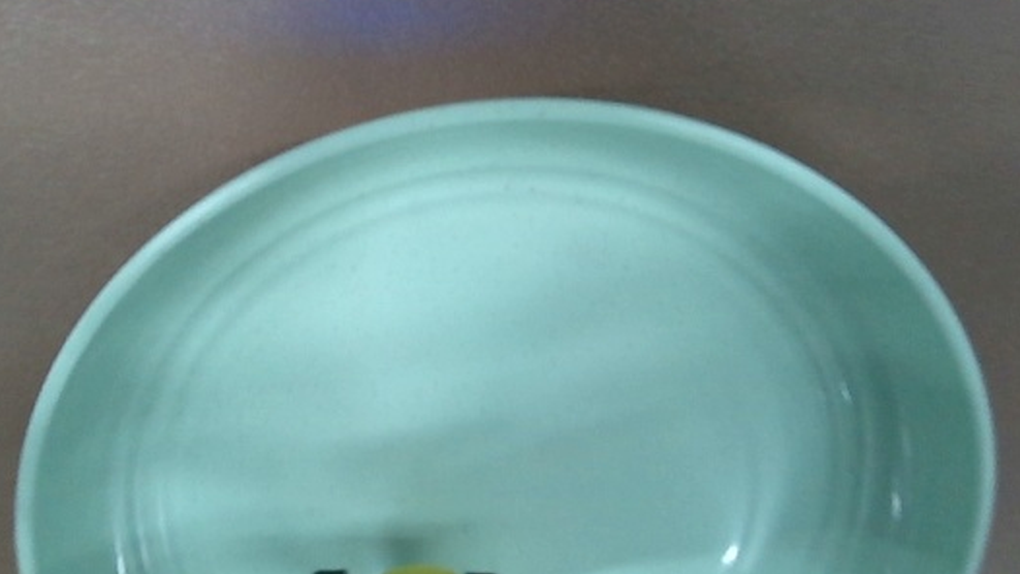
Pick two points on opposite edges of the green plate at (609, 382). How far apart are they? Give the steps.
Physical size ~ 18.5 cm
Edges: (18, 491), (990, 412)
Size in pixels = sqrt((990 - 18)**2 + (491 - 412)**2) = 975 px
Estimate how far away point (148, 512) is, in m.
0.16
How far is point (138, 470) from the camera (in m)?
0.16
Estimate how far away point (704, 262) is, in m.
0.14
